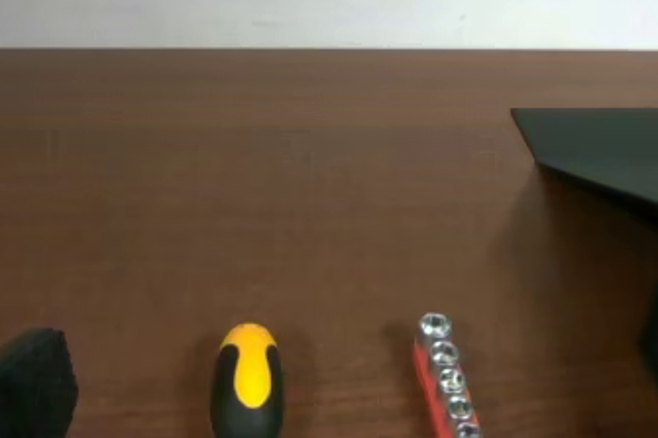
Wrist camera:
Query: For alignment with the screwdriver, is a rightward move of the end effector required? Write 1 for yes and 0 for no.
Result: 0
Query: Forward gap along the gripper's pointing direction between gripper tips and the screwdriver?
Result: about 0.106 m
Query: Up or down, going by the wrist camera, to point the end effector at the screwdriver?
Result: down
